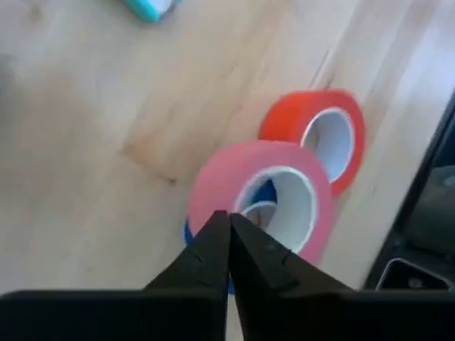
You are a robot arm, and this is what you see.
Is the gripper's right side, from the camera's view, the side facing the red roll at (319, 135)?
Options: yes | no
yes
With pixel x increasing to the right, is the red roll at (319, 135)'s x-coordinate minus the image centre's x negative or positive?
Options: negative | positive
positive
